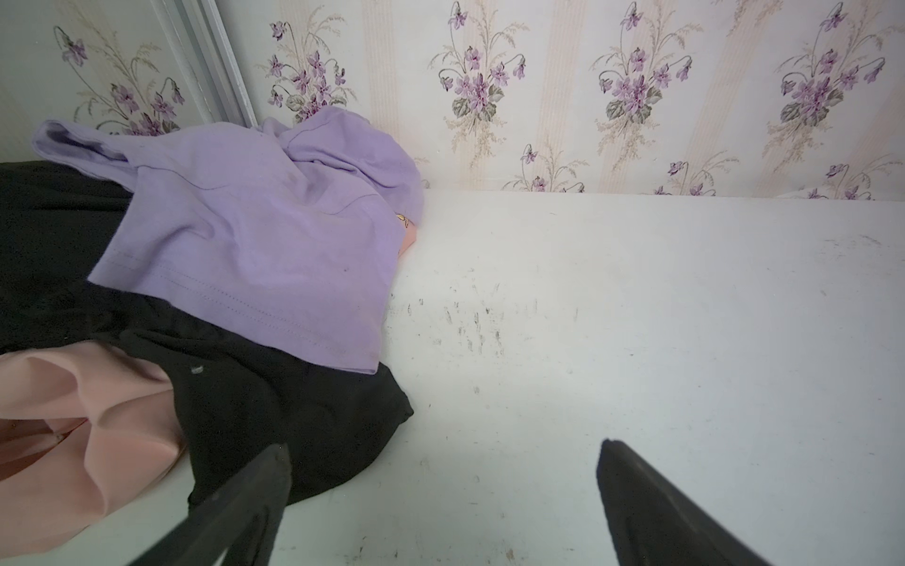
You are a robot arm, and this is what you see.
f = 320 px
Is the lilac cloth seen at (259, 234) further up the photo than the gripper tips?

Yes.

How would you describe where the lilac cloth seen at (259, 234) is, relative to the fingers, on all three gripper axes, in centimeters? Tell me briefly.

Move 14.2 cm left, 0.6 cm up and 17.5 cm forward.

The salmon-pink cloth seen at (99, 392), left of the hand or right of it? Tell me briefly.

From what I can see, left.

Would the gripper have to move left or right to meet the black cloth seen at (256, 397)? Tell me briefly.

Left, as far as I can tell.

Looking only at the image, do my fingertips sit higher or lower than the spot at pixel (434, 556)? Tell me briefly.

In the image, the fingertips appear higher than the spot at pixel (434, 556).

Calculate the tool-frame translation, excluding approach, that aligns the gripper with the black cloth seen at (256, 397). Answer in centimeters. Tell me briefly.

Move 11.1 cm left and 5.6 cm down.

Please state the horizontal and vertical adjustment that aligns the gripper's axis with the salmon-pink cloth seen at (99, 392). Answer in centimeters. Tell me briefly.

The gripper should go 16.6 cm left and 2.7 cm down.

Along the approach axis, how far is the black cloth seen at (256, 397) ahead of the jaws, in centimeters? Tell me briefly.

7.9 cm more.

